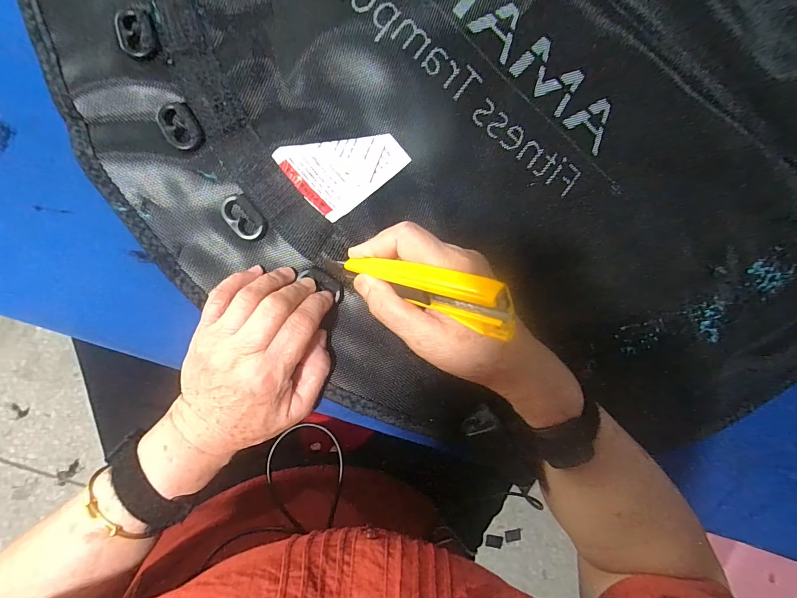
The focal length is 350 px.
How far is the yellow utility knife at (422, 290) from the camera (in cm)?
22.4
